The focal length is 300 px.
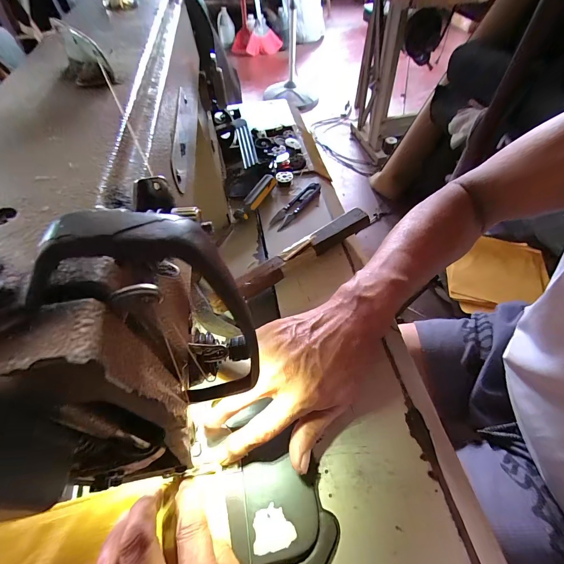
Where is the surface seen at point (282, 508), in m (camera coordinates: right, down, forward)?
(0.000, 0.163, 0.217)

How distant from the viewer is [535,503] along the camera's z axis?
1.053 ft

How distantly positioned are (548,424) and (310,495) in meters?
0.26

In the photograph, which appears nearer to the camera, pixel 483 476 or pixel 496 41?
pixel 483 476

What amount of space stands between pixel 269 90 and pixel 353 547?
270.7 centimetres

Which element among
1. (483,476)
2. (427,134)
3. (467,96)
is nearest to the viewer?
(483,476)

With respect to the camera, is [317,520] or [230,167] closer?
[317,520]

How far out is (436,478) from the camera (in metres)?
0.23

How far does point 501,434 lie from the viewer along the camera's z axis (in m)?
0.39

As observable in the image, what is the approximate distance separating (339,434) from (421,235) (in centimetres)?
20.5

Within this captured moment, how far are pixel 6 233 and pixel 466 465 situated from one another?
484mm

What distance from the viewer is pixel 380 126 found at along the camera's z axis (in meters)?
1.77

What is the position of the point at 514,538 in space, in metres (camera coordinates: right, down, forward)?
(0.239, 0.263, 0.310)

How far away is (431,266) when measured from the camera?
31.2cm

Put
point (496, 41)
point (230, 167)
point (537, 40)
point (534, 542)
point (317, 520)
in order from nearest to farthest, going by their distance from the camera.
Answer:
1. point (317, 520)
2. point (534, 542)
3. point (230, 167)
4. point (537, 40)
5. point (496, 41)

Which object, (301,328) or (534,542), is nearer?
(301,328)

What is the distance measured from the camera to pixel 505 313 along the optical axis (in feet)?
1.52

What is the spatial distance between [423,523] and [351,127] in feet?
7.49

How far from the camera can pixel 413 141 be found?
1330 mm

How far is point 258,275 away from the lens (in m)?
0.32

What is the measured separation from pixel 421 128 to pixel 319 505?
1.41m

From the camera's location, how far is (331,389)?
0.22 meters

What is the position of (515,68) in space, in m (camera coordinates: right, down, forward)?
(0.566, -0.519, 0.736)
